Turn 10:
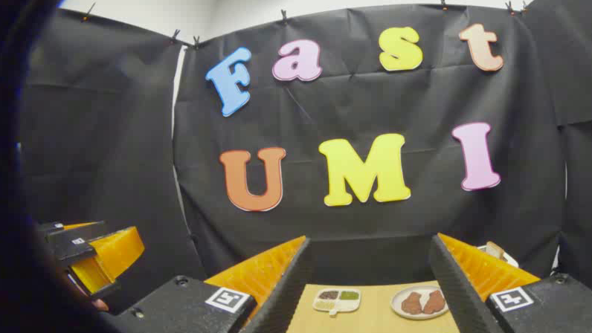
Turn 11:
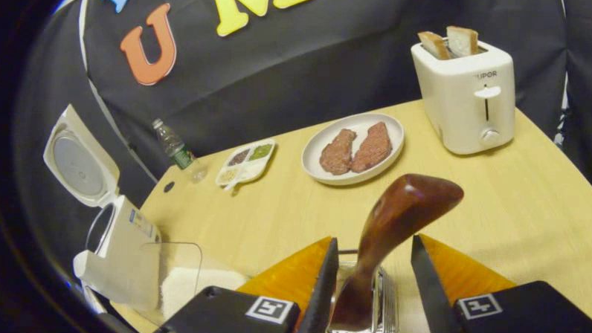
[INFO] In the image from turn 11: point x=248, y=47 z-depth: 26 inches
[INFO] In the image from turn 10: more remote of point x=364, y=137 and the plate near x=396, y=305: Point x=364, y=137
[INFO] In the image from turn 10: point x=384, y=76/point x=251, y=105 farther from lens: Point x=251, y=105
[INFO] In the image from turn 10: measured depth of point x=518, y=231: 27 inches
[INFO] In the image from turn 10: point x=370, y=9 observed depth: 38 inches
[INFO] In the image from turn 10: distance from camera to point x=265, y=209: 42 inches
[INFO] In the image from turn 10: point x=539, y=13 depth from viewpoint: 18 inches
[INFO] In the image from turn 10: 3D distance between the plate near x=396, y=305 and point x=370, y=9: 60 inches
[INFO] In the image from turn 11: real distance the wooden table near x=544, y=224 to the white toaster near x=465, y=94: 9 inches
